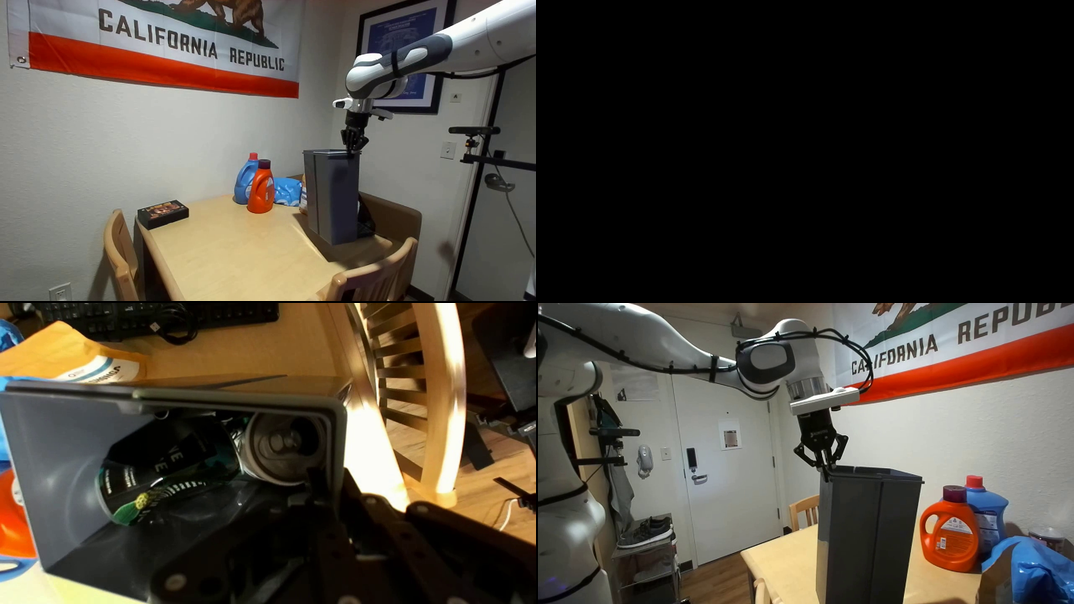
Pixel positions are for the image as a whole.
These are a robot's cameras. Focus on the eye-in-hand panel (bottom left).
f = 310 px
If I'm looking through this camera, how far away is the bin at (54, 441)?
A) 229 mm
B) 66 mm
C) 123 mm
A
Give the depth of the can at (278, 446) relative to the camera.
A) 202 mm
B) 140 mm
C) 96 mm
A
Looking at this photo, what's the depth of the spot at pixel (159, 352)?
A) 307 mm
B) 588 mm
B
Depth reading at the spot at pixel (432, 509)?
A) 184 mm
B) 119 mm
B
